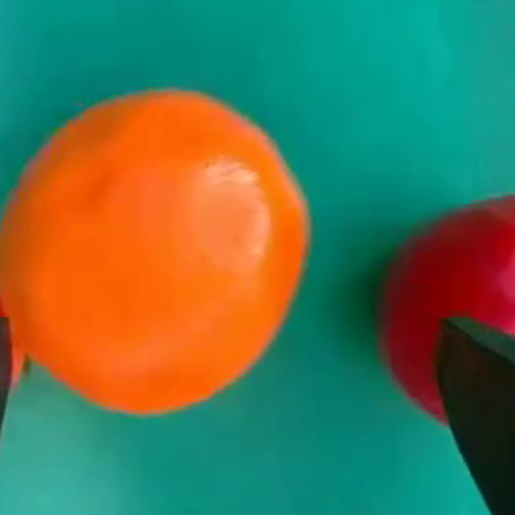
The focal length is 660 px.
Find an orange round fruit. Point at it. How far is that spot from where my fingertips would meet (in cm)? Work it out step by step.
Where the fingertips would meet: pixel (239, 351), depth ≈ 10.9 cm
Orange round fruit: pixel (154, 233), depth ≈ 13.4 cm
Forward = object depth - fingertip depth = 13.4 - 10.9 = 2.5 cm
Right of the fingertips ≈ -1.5 cm
Down from the fingertips ≈ -2.0 cm
Straight-line distance = √(forward² + right² + down²) = √(2.5² + (-1.5)² + (-2.0)²) = 3.5 cm
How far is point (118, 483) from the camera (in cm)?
20.3
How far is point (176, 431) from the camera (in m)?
0.205
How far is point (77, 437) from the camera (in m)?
0.199
